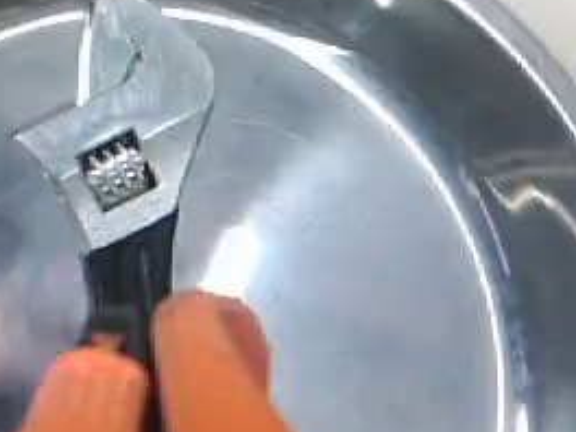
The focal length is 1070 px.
I want to know how far pixel (151, 27) is from the camera. Report lengths in centimeters. Leave out the unit.
25.2
Would you say pixel (295, 99) sits under 60 cm away from the camera? Yes or no?
Yes.
What's the depth to pixel (339, 108)? Report lengths in centimeters. Leave out the unit.
27.1
What distance is pixel (435, 210) from the camera at? Report lengths in centimeters. Leave out the unit.
27.9
Estimate depth: pixel (450, 409). Report lengths in centimeters. Leave out the unit.
28.1
